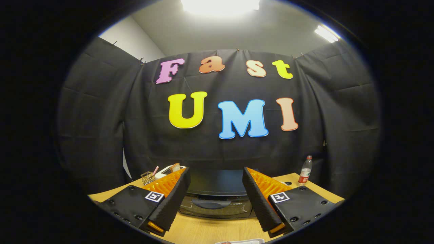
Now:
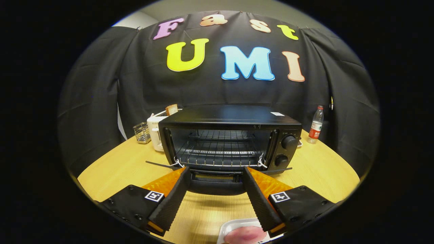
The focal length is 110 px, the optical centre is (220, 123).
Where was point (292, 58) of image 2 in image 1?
[285, 105]
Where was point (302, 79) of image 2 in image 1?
[295, 127]
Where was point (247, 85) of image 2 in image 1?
[243, 143]
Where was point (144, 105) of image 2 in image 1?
[149, 153]
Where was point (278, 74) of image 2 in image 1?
[271, 128]
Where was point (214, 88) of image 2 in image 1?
[212, 146]
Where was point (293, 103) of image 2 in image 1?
[286, 152]
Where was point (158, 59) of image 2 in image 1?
[160, 110]
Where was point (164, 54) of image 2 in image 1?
[166, 105]
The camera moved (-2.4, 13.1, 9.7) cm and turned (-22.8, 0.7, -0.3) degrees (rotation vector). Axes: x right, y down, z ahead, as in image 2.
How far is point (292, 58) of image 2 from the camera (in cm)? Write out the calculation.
In image 1: (285, 105)
Lens distortion: too large to triangulate
Depth ≈ 52.3 cm
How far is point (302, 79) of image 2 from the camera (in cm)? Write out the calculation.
In image 1: (295, 127)
Lens distortion: too large to triangulate
Depth ≈ 56.7 cm
